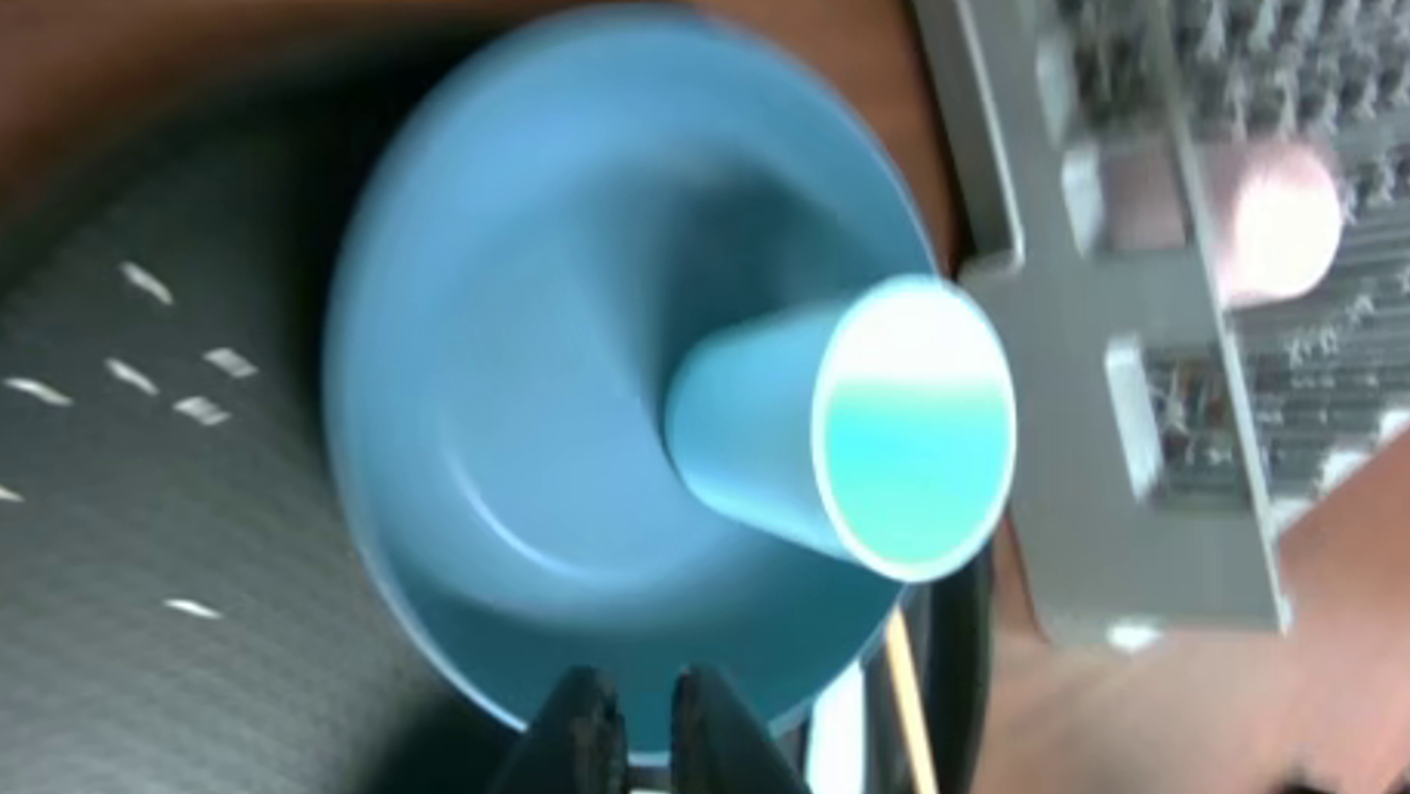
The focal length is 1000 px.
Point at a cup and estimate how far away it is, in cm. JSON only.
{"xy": [891, 503], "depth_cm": 28.4}
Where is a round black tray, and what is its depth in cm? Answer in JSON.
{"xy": [103, 712], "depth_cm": 23.7}
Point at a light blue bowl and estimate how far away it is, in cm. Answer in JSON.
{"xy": [635, 192], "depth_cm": 31.8}
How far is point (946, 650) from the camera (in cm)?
38.1
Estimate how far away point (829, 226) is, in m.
0.335
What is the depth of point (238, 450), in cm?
25.7
